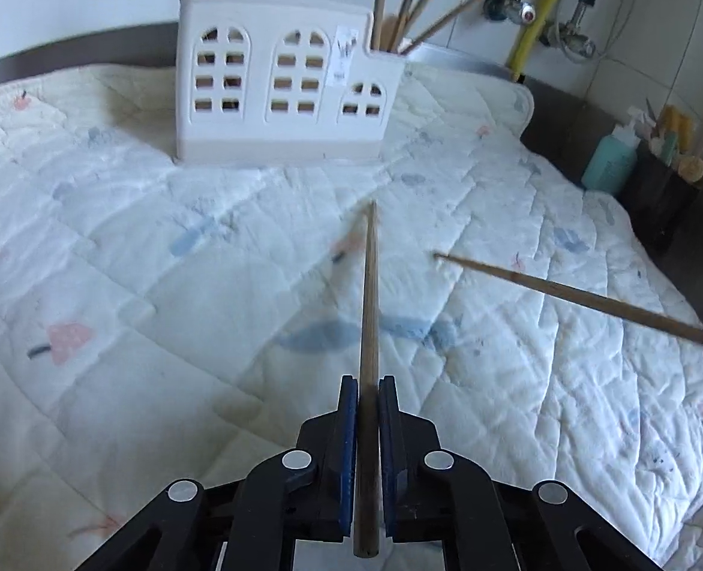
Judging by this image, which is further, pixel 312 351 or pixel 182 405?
pixel 312 351

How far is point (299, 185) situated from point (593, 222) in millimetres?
318

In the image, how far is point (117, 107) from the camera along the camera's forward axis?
32.2 cm

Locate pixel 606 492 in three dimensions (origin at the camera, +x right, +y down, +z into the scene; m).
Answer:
(0.127, 0.104, 0.130)

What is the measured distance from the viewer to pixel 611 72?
1.522 feet

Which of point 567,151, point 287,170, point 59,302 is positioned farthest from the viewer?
point 567,151

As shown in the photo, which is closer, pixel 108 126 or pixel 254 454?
pixel 254 454

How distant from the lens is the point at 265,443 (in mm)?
134

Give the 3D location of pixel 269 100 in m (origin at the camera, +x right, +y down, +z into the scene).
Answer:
(-0.067, -0.147, 0.263)

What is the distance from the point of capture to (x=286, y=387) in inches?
6.07

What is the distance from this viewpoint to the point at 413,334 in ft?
0.62

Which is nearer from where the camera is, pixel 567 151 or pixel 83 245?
pixel 83 245

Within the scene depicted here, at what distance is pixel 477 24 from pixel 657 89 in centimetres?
32.9

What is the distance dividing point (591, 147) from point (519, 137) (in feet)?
0.50

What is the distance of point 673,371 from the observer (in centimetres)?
20.1

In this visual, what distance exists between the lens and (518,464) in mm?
142

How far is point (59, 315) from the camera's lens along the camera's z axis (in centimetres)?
14.9

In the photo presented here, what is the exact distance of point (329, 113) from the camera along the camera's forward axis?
28.8 cm

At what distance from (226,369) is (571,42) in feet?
1.99

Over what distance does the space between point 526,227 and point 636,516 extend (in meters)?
0.26

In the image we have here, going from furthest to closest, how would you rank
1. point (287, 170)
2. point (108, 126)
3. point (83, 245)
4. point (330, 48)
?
point (108, 126) → point (287, 170) → point (330, 48) → point (83, 245)

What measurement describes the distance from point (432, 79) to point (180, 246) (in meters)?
0.39

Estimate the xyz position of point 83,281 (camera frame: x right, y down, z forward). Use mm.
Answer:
(-152, -3, 169)
